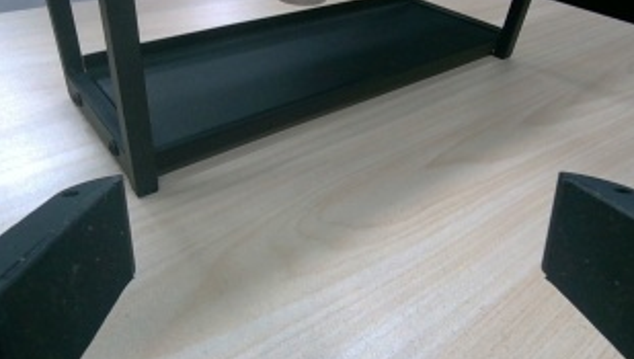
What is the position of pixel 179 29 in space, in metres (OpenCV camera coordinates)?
(-0.113, -0.123, 0.355)

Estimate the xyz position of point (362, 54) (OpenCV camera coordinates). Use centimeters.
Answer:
(3.1, -8.8, 30.9)

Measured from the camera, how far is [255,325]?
0.151 metres

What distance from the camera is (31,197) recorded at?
189mm

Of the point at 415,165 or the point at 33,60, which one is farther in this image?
the point at 33,60

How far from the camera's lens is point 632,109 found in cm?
29.7

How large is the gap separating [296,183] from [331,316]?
0.238 feet

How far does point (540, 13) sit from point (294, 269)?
41.6 cm

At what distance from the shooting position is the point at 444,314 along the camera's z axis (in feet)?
0.526

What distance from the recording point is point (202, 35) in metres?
0.296

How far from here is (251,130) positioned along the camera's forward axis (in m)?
0.227

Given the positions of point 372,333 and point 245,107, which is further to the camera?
point 245,107

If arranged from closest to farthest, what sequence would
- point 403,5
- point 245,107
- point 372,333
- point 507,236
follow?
point 372,333 < point 507,236 < point 245,107 < point 403,5

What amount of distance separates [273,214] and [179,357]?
0.071 meters

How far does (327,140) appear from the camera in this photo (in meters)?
0.240

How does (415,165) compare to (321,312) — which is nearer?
(321,312)

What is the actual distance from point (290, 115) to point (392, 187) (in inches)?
2.69

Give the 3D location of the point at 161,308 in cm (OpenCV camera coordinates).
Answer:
(-5.3, 4.4, 15.3)

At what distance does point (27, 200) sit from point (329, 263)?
0.133m

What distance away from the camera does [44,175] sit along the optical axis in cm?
20.2

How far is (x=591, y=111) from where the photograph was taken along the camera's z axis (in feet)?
0.953

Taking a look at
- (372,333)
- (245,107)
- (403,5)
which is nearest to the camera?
(372,333)

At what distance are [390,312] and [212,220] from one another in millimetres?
81
